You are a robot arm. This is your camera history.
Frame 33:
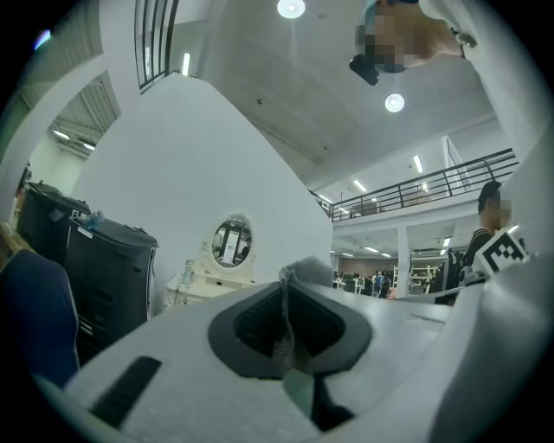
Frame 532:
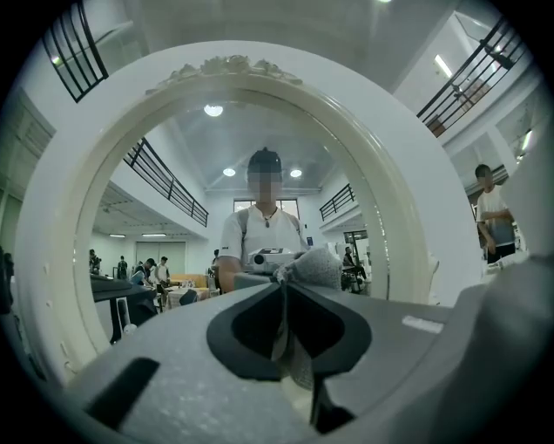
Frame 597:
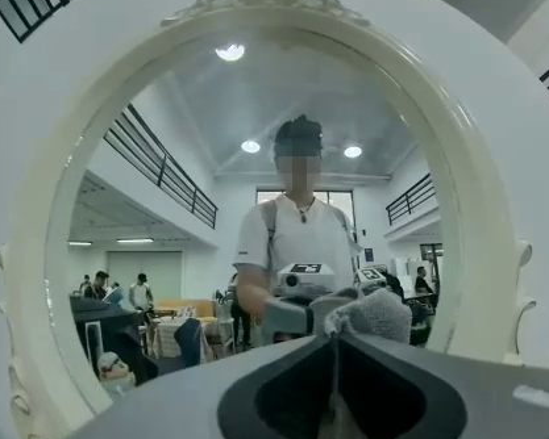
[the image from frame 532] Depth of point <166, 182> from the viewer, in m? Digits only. 2.99
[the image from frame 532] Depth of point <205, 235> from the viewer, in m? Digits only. 5.44
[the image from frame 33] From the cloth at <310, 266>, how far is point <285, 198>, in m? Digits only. 1.91
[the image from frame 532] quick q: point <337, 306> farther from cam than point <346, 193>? no
